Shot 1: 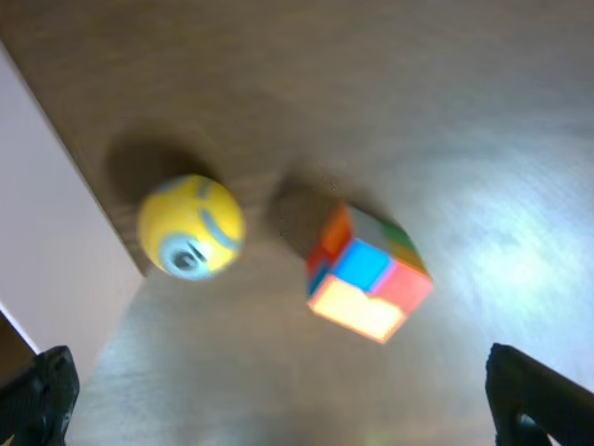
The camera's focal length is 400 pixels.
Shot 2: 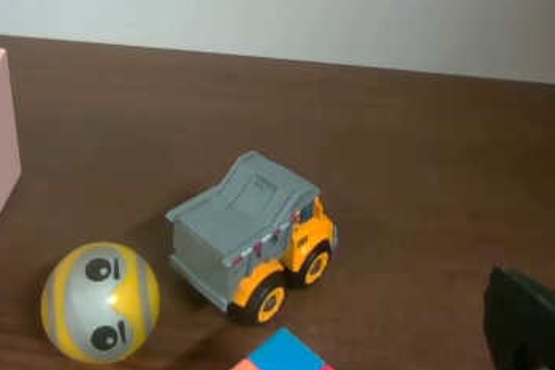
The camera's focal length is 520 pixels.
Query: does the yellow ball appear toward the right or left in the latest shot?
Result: left
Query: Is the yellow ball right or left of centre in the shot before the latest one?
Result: left
